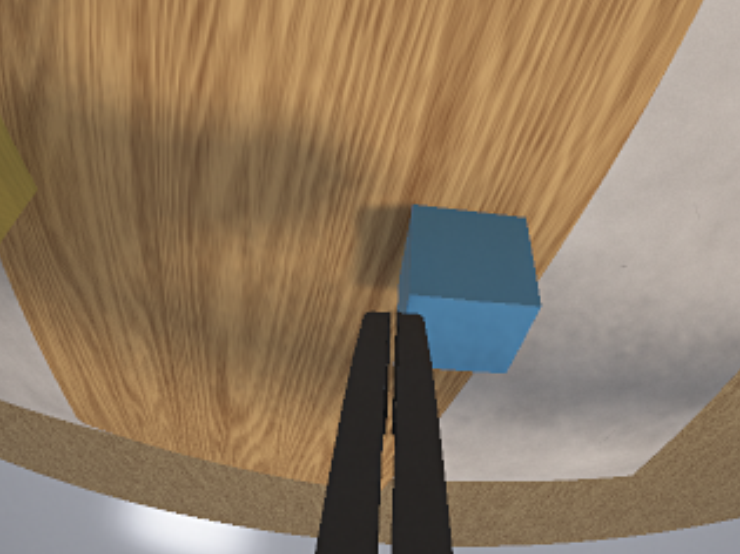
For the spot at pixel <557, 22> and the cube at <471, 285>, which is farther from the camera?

The cube at <471, 285>, by depth.

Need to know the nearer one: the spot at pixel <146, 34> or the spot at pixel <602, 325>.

The spot at pixel <146, 34>, I think.

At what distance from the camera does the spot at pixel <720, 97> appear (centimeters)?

Around 14 centimeters.

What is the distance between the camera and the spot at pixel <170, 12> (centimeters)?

It's 14 centimeters away.

